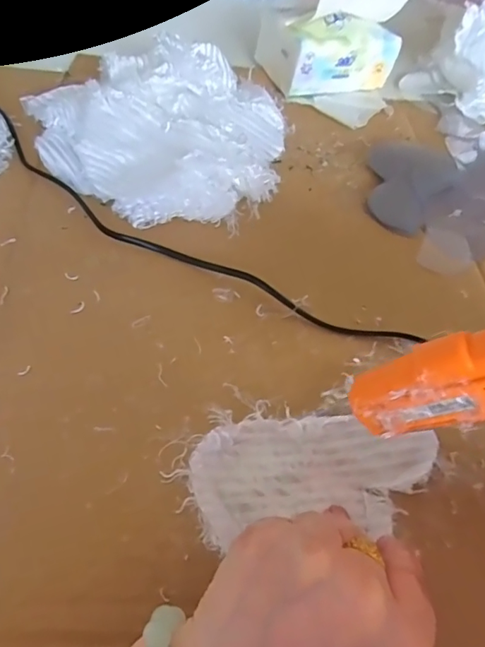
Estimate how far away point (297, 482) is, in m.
0.258
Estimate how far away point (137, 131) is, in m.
0.393
